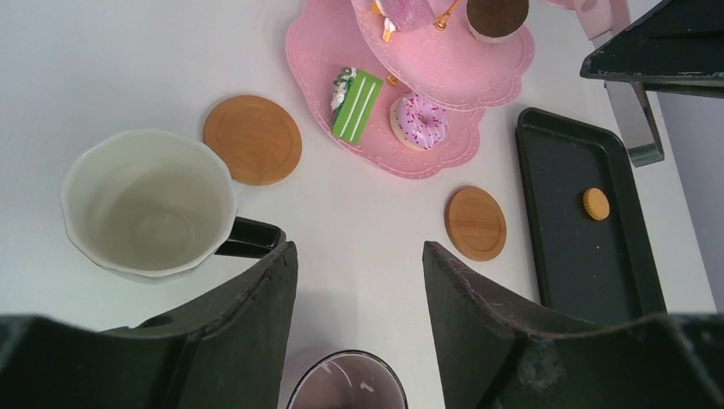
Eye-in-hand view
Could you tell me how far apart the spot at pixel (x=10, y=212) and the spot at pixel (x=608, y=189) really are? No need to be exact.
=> 72 cm
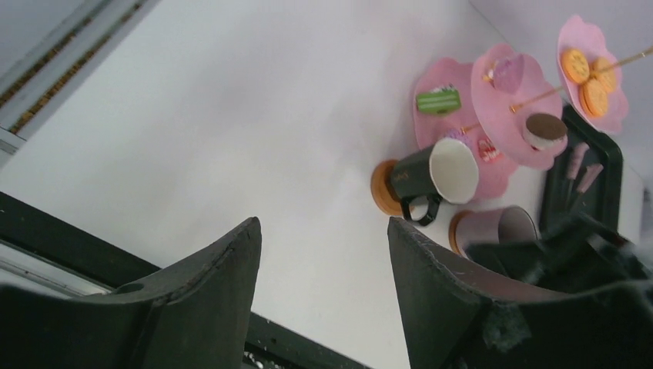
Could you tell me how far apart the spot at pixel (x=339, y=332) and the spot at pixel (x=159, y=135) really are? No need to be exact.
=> 34 cm
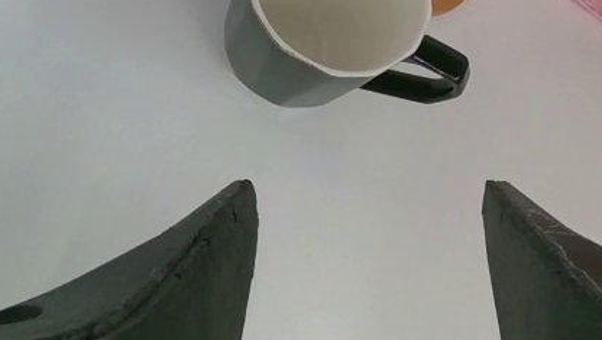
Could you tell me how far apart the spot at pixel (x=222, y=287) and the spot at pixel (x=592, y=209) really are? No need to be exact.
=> 37 cm
